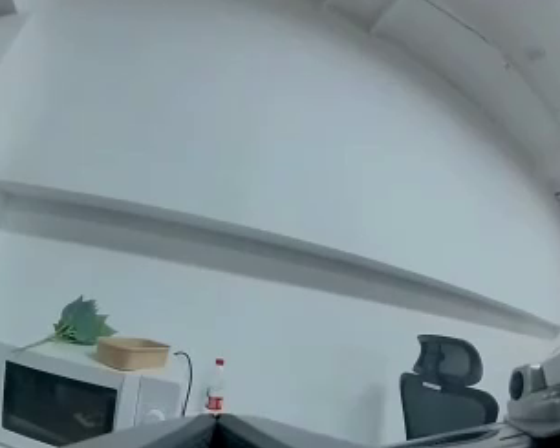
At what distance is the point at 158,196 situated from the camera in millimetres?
886

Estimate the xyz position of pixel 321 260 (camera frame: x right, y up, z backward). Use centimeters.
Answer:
(19.1, -16.4, -127.8)

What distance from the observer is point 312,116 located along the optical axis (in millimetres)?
1289

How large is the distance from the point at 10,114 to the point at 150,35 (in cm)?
68.8

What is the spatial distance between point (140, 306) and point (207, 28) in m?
1.311

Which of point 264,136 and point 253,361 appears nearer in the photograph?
point 253,361

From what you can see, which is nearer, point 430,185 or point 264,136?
point 264,136

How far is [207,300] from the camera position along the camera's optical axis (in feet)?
3.296

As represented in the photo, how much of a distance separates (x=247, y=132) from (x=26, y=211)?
3.065 feet

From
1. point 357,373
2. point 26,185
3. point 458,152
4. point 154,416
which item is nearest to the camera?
point 154,416

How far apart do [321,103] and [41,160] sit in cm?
121.0

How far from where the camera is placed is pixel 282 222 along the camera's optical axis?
1060 millimetres

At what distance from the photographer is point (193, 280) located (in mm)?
1003

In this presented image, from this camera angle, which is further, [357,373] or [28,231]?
[357,373]

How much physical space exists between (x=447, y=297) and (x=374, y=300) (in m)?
0.619

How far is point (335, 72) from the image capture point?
1475mm

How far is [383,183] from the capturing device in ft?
4.476

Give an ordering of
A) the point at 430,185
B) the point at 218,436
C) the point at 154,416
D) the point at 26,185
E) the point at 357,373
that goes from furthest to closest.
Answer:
the point at 430,185 → the point at 357,373 → the point at 26,185 → the point at 154,416 → the point at 218,436

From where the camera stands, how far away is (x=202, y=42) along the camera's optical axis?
3.844 ft

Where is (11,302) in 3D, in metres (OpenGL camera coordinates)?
(-0.969, -0.245, -0.680)

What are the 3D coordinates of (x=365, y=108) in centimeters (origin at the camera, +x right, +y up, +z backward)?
(45.5, 60.9, -147.7)

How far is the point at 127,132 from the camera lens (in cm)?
90.4

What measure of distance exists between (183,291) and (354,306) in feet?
2.629
